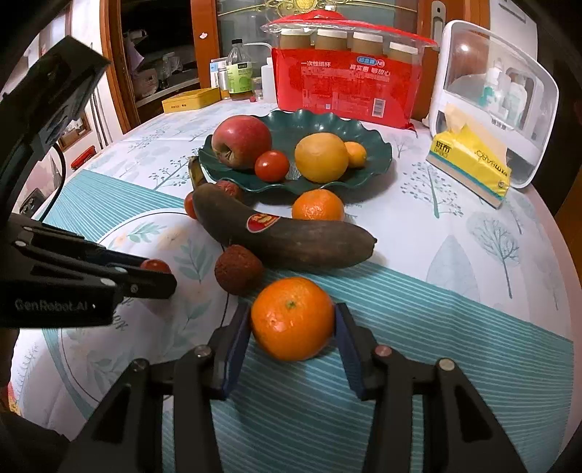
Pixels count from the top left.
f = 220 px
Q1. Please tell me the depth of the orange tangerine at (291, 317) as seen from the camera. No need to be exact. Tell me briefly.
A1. About 10 centimeters from the camera.

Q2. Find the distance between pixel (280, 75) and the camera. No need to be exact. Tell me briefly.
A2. The camera is 34 centimeters from pixel (280, 75).

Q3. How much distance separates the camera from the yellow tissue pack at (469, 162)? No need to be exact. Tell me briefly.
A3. That's 21 centimeters.

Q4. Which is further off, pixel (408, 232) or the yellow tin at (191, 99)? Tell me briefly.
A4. The yellow tin at (191, 99) is the more distant one.

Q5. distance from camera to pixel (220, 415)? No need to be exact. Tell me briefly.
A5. The depth is 10 centimeters.

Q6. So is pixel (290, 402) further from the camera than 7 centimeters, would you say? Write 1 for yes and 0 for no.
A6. 1

